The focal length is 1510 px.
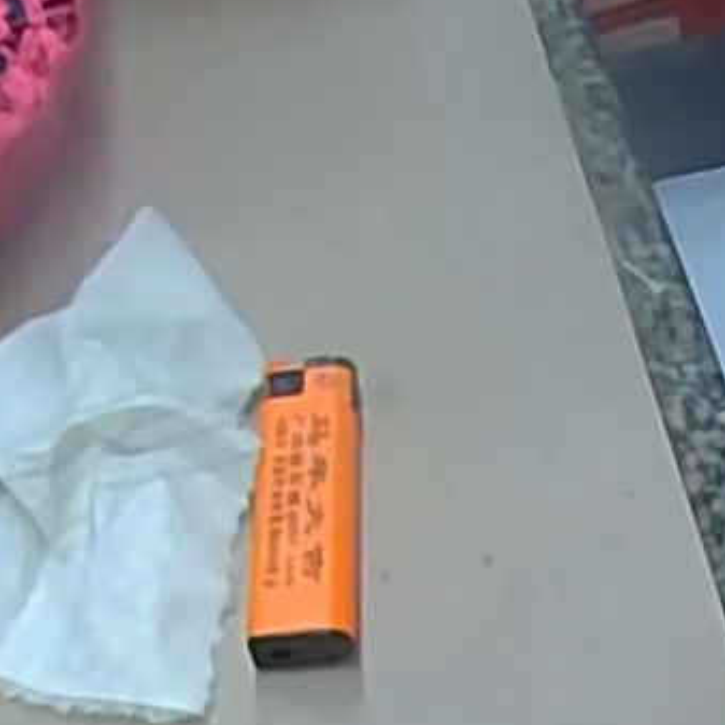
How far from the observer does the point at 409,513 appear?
14.20 inches

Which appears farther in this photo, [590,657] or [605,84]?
[605,84]

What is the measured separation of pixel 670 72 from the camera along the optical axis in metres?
0.679

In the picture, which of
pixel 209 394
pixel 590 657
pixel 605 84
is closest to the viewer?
pixel 590 657

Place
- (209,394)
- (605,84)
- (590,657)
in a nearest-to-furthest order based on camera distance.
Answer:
(590,657) → (209,394) → (605,84)

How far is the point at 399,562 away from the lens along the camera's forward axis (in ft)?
1.155

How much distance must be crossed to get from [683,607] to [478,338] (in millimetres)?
100

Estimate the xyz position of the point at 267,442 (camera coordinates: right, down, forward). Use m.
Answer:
(-0.022, 0.019, 0.365)

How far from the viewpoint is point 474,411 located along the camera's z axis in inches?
15.08

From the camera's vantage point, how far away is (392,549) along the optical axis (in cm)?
35.4

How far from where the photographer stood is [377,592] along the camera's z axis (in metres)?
0.348

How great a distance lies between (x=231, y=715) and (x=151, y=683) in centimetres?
1.8

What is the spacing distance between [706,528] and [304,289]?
136 mm

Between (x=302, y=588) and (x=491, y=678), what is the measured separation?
0.045m

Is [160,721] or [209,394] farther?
[209,394]

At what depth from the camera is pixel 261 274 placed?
432 mm

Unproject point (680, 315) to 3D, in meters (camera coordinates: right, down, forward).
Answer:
(0.084, -0.012, 0.392)

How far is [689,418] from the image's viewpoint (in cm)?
37.0

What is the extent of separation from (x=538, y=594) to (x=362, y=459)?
5.3 cm

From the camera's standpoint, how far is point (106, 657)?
1.105 ft

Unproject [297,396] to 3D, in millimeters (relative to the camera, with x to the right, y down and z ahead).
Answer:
(-16, 8, 375)

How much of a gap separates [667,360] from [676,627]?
7.9 centimetres

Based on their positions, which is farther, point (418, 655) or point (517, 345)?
point (517, 345)
